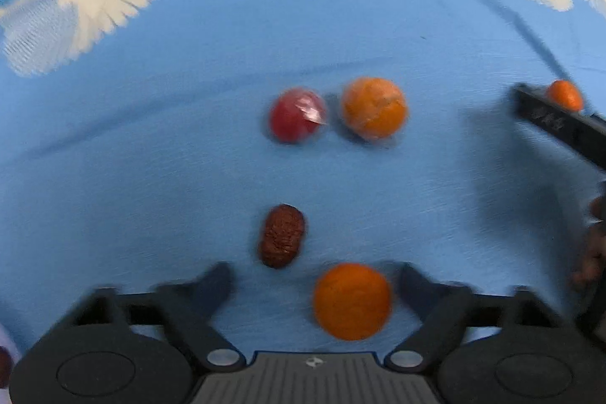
If a spotlight sweeping sideways lit the wrinkled dark red date first and then the wrapped orange at pixel 373,107, which way was it moving, left or right? Answer in JSON.
Answer:
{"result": "right"}
If I crop a thin strip at a time from the right side, which of the wrapped orange at pixel 373,107 or the wrinkled dark red date stays in the picture longer? Answer in JSON.
Answer:
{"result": "the wrinkled dark red date"}
